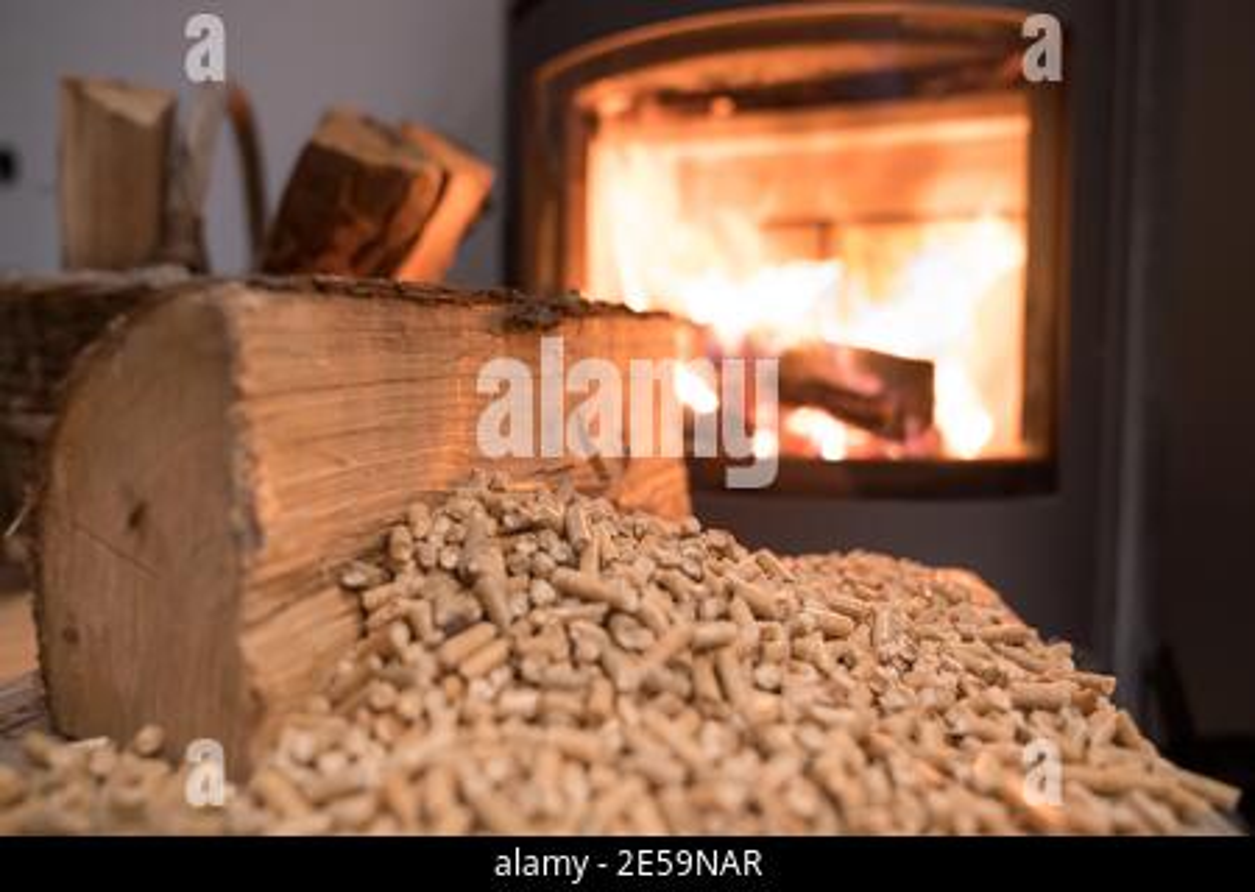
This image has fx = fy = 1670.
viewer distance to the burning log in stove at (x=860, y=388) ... 161 cm.
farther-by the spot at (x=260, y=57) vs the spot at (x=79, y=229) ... 37 cm.
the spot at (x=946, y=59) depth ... 161 cm.
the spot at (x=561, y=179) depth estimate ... 174 cm.
